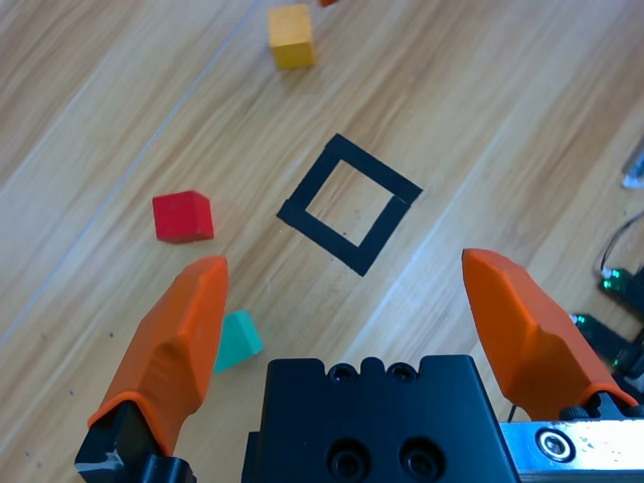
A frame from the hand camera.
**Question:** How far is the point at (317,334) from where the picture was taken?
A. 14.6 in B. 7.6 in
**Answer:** A.

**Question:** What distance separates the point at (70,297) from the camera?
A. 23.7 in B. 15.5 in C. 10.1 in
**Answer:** B.

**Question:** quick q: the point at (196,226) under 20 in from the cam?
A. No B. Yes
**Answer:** B.

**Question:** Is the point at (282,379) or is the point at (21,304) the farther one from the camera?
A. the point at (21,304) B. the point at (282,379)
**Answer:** A.

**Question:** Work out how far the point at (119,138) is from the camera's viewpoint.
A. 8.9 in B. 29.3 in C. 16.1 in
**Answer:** C.

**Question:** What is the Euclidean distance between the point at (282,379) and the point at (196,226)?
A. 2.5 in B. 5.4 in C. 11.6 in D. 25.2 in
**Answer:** C.

